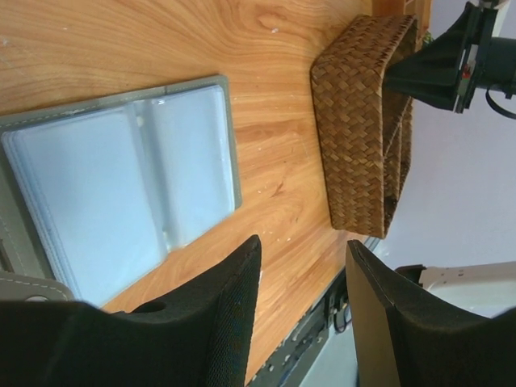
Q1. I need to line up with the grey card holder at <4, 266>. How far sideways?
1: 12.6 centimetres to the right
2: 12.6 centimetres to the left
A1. 2

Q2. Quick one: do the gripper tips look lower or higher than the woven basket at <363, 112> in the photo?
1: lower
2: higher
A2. 1

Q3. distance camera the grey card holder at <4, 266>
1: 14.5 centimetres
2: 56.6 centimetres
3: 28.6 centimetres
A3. 1

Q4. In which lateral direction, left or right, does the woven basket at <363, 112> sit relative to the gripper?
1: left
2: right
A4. 2

